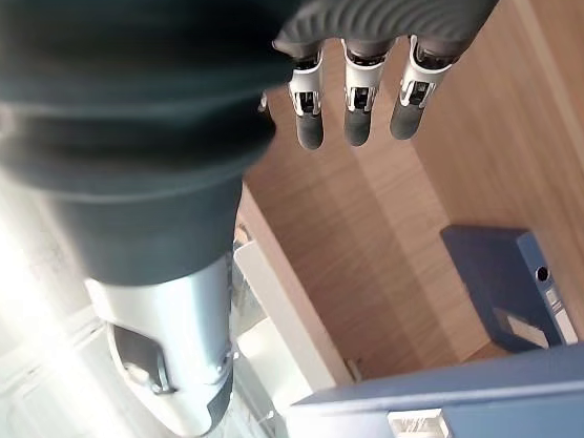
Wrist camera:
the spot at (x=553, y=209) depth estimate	11.2 inches
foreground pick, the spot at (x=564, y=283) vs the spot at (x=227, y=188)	the spot at (x=227, y=188)
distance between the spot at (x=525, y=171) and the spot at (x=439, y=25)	10.7 inches
